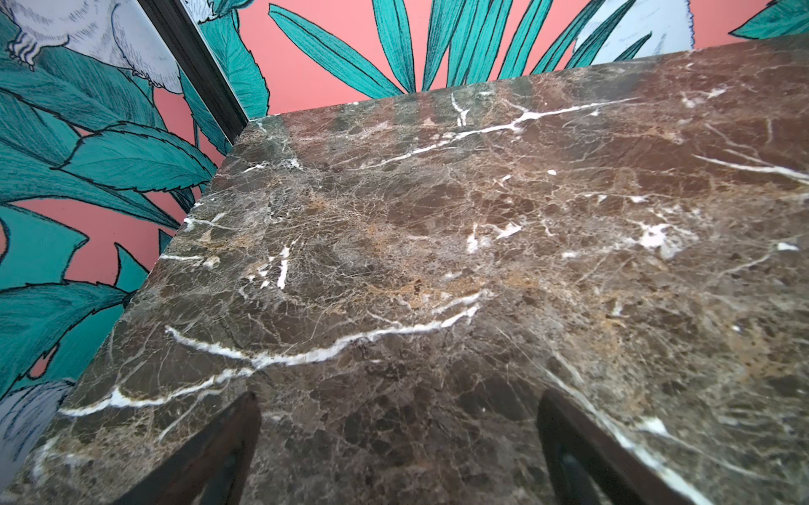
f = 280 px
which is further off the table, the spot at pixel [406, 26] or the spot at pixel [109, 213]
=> The spot at pixel [406, 26].
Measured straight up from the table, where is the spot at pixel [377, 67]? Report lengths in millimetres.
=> Approx. 21 millimeters.
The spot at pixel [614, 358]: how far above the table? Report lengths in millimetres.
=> Approx. 0 millimeters.
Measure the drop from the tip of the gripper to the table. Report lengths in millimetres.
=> Approx. 67 millimeters.
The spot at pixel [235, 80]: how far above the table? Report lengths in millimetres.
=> Approx. 37 millimeters.
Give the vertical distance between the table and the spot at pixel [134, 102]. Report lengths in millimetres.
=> Approx. 73 millimeters.
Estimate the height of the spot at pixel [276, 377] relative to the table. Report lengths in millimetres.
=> Approx. 0 millimeters.
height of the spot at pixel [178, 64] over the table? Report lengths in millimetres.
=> Approx. 74 millimeters.
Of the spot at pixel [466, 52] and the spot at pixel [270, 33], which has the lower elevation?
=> The spot at pixel [466, 52].
